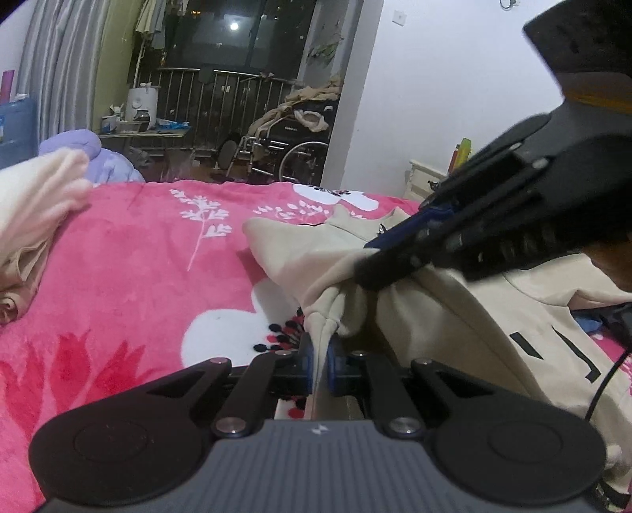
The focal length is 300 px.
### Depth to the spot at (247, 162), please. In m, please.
About 2.06 metres.

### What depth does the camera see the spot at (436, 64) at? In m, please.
About 1.36 metres.

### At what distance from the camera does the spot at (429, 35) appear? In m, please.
About 1.25 metres.

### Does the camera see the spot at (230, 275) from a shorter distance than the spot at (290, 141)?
Yes.

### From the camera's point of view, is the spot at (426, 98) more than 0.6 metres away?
Yes.

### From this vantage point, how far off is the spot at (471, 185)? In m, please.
About 0.14 metres.

